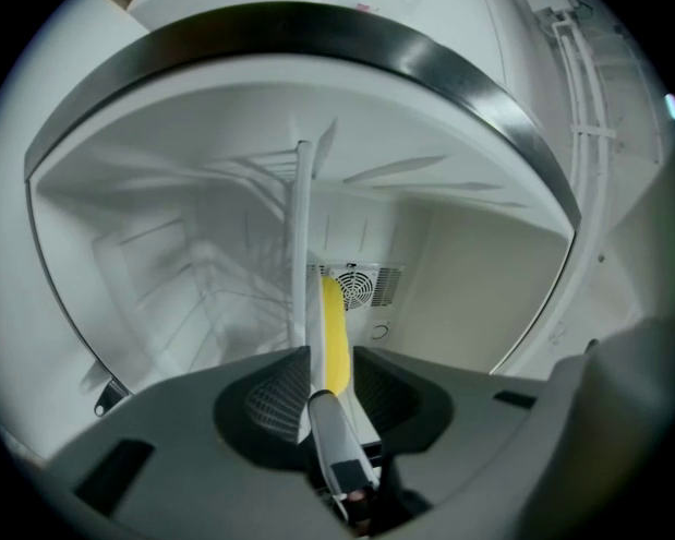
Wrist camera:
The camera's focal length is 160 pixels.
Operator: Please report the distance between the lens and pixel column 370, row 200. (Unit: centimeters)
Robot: 23 cm.
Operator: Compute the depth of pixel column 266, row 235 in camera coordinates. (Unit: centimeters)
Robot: 23 cm.
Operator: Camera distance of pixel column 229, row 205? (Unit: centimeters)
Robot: 20 cm.
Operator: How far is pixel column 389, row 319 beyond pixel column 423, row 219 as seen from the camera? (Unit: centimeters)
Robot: 9 cm.
